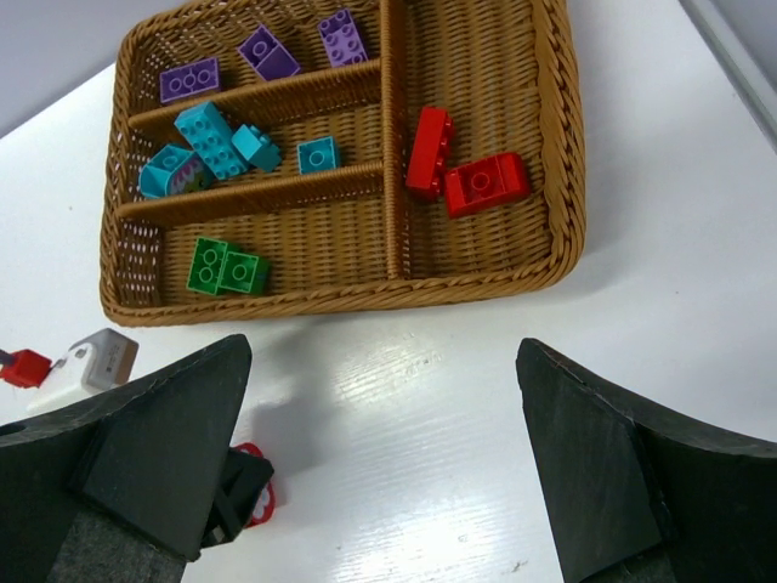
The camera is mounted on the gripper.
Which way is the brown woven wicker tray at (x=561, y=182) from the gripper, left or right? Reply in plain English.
Right, no doubt.
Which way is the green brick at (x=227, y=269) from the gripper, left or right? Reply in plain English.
Left, no doubt.
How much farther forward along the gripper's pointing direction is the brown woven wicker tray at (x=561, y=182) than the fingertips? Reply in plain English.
Approximately 16.7 cm.
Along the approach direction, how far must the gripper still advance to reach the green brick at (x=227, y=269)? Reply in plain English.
19.2 cm more.
